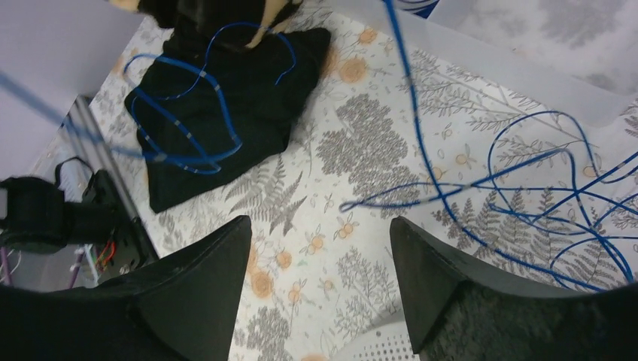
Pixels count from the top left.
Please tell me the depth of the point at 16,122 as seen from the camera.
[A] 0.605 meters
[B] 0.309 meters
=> A
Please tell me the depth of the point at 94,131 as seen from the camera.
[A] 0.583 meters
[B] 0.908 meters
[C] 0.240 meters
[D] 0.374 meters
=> A
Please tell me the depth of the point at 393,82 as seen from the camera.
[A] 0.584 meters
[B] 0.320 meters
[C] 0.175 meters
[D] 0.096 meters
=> B
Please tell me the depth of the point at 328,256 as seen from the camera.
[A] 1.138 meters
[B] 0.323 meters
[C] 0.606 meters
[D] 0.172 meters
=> B
